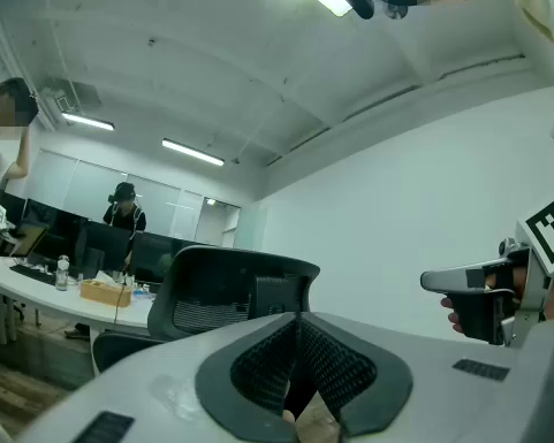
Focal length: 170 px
At what distance from the camera does point column 305, row 143 appear, in feet?
Answer: 10 ft
Along the viewing direction, how far away is point column 303, row 131, in feet?
Answer: 10 ft
Which of these is closer to the viewer: point column 273, row 174 or point column 316, row 99?
Answer: Point column 316, row 99
Is point column 321, row 70 or point column 196, row 160 the nearer one?
Answer: Point column 321, row 70
Estimate the true distance between point column 316, row 99 and point column 196, row 160. Report lengths in feet.
Answer: 9 ft
Find the distance between point column 305, row 143 and point column 273, row 174. Report lengths in feet.
Answer: 4 ft
